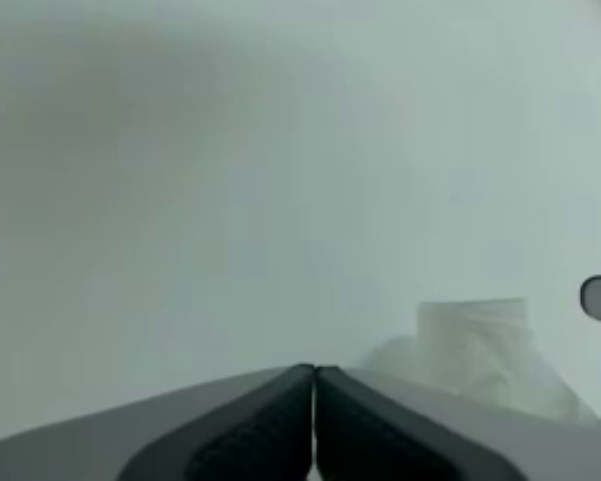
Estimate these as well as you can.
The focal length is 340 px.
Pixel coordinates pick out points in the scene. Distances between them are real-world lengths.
> Based on this photo, what's the distance between point (489, 280) and point (338, 21)? Tell me briefly.
About 0.227 metres.
> Based on this photo, what's the distance between point (33, 230) and point (207, 303)? Tell me briefly.
About 0.086 metres.
> Based on this photo, what's the distance between point (544, 271) and point (567, 223)? Tell me briefly.
About 0.087 metres.
